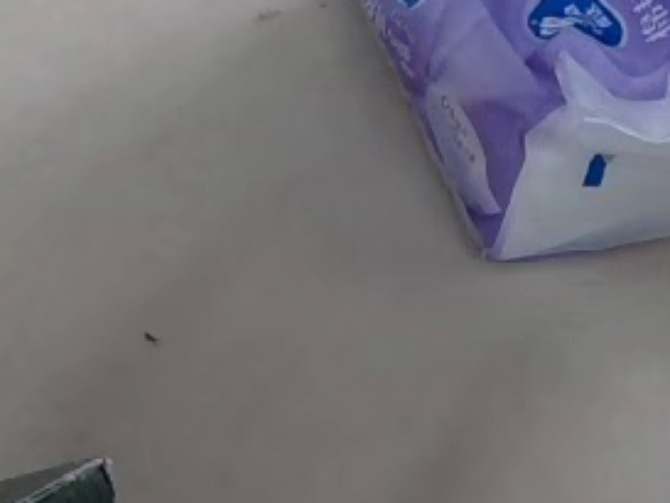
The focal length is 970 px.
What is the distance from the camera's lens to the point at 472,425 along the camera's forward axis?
6.78 inches

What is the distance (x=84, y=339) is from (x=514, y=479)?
8.6 centimetres

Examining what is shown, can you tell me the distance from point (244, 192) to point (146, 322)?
40 millimetres

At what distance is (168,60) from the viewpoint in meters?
0.25

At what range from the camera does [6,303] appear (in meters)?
0.19

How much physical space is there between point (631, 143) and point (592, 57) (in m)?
0.02

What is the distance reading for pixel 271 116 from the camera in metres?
0.23

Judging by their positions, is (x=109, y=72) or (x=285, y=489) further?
(x=109, y=72)

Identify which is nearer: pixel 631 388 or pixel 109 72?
pixel 631 388

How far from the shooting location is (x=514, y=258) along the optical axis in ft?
0.66

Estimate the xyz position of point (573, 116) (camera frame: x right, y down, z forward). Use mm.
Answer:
(44, -24, 181)

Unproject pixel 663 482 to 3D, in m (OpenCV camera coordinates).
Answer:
(0.057, 0.040, 0.163)

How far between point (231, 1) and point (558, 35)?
0.352 ft

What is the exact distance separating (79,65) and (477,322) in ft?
0.40

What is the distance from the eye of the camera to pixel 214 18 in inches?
10.25

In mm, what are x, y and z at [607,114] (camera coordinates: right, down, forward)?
(50, -25, 182)

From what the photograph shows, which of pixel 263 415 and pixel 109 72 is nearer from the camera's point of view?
pixel 263 415

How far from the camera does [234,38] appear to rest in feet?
0.83

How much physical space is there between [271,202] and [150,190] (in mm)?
27

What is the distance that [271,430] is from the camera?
172mm

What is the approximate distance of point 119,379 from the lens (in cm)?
18.1
